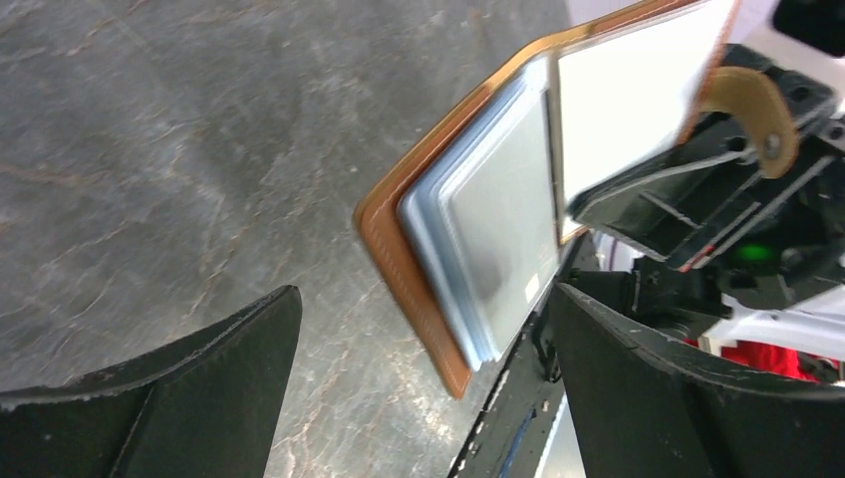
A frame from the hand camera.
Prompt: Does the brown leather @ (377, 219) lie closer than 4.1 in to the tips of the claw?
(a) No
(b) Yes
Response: (b) Yes

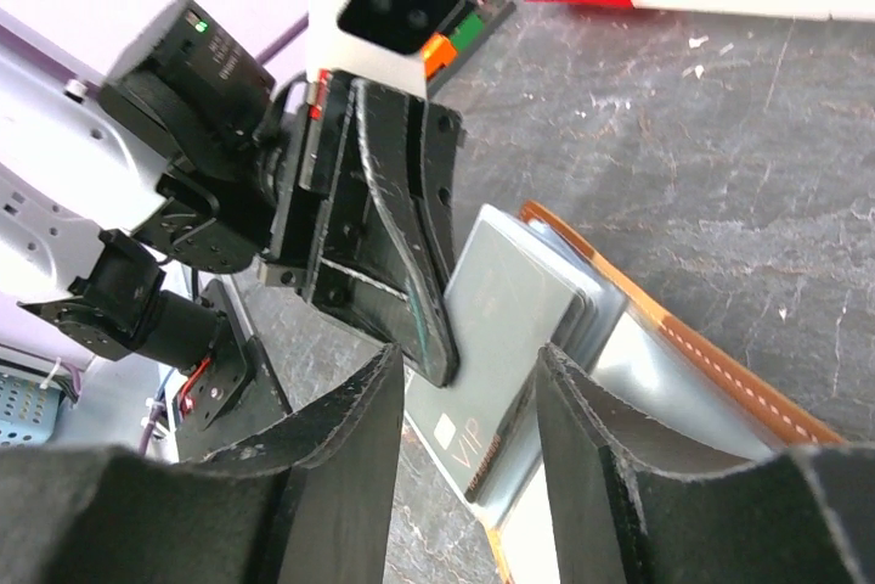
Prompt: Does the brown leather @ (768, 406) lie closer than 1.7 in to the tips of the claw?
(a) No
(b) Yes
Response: (a) No

